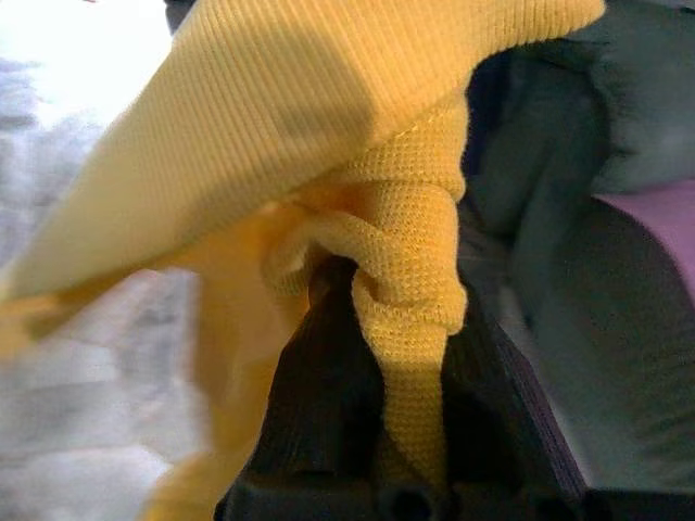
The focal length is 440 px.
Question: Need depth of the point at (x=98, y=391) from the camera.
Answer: 0.822m.

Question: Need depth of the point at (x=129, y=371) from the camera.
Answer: 0.849m.

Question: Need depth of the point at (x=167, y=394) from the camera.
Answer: 0.826m.

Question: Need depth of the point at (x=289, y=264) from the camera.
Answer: 0.083m.

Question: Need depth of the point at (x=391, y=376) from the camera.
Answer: 0.061m.

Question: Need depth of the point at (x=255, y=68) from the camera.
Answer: 0.063m.

